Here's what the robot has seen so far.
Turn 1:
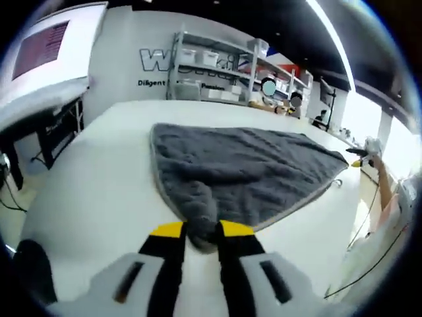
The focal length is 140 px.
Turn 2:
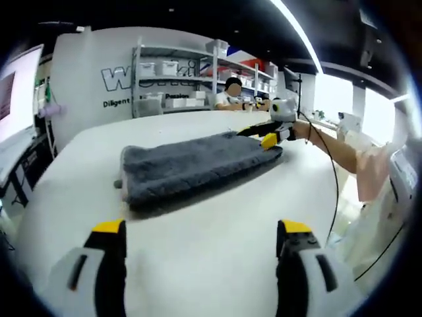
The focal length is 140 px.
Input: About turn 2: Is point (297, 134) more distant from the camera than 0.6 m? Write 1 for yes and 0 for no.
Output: 0
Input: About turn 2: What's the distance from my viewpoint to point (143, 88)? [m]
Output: roughly 2.21 m
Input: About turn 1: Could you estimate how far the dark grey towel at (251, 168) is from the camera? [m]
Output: roughly 0.21 m
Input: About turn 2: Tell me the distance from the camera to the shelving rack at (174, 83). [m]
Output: roughly 2.58 m
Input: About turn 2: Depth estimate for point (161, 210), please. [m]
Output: roughly 0.18 m
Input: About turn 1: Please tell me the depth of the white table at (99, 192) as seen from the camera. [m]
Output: roughly 0.14 m
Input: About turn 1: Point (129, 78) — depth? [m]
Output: roughly 1.88 m
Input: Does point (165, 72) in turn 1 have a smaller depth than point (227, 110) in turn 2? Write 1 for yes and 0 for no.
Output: 0
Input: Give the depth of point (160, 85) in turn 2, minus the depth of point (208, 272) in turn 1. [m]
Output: 2.33 m
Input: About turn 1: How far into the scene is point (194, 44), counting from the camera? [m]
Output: roughly 2.01 m
